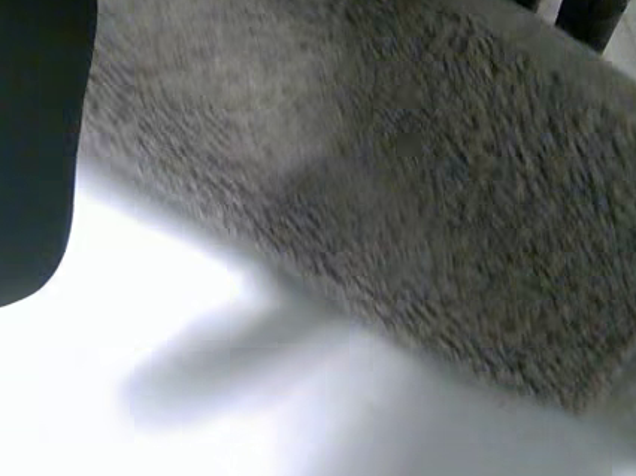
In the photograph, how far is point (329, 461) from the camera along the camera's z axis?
0.464 feet

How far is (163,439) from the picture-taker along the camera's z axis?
144 millimetres

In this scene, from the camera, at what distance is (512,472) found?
0.463 ft

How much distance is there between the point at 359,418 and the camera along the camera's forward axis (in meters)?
0.15

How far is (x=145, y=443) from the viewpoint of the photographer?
0.14m

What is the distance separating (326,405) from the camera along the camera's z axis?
149mm
